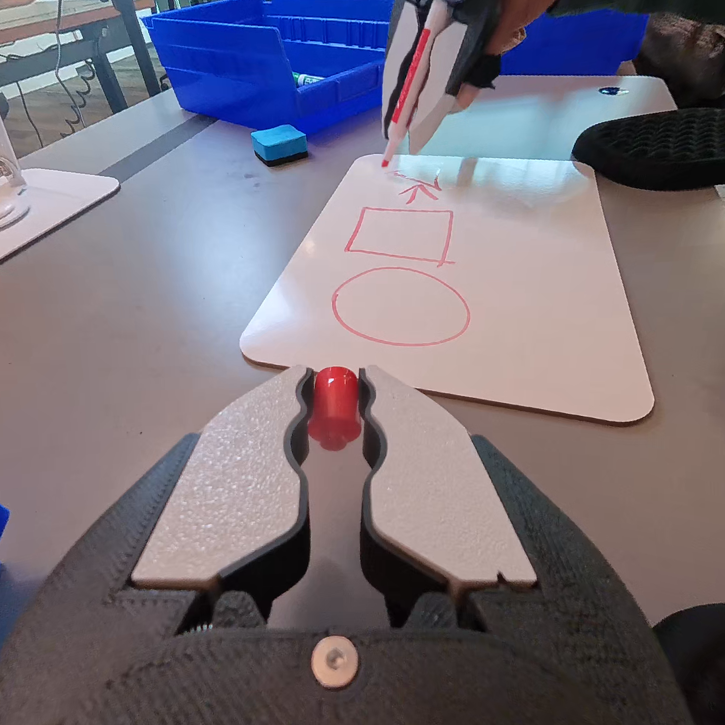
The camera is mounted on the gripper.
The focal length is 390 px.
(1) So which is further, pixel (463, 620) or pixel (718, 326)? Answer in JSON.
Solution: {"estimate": "pixel (718, 326)"}
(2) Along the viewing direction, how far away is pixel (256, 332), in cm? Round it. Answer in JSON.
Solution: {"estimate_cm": 25}
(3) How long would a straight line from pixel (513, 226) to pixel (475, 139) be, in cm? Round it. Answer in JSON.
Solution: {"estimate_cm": 19}
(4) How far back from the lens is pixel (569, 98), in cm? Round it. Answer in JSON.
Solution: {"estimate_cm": 55}
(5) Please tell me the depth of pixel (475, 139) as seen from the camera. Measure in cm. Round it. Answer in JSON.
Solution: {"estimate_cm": 47}
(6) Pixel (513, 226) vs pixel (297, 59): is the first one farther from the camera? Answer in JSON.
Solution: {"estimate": false}
